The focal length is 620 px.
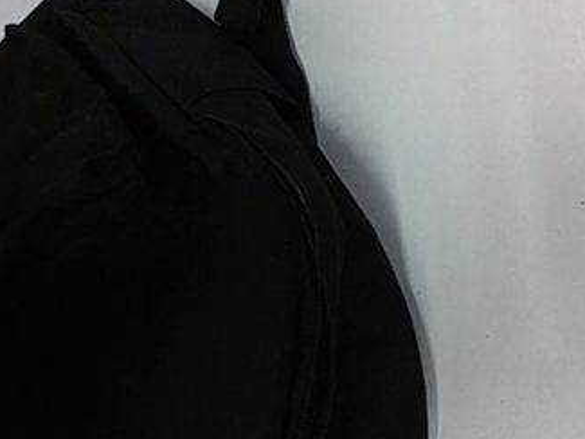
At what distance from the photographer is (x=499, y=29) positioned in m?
0.299

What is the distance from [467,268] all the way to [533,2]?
0.144m

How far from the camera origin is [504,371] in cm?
25.1

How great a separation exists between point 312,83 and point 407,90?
0.059 metres

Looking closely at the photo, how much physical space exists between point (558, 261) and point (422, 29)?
0.478 ft

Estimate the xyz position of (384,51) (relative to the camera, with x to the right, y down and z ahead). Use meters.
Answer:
(0.050, -0.092, 0.330)

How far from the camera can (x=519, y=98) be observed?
0.284 m

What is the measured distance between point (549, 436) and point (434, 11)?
223mm

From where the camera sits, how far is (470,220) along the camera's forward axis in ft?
0.916

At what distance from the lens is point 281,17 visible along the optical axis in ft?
1.211

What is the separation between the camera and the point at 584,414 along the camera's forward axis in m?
0.228

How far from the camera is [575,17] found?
0.280 meters

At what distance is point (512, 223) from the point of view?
26.9 cm

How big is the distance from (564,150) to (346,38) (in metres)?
0.142

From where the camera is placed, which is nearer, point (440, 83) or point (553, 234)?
point (553, 234)

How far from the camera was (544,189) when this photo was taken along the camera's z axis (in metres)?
0.266

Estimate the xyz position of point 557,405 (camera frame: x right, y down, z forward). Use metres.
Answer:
(0.111, 0.076, 0.235)

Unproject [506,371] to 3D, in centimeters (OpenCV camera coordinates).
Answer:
(9.3, 6.4, 25.1)

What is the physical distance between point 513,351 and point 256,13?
23.8 centimetres
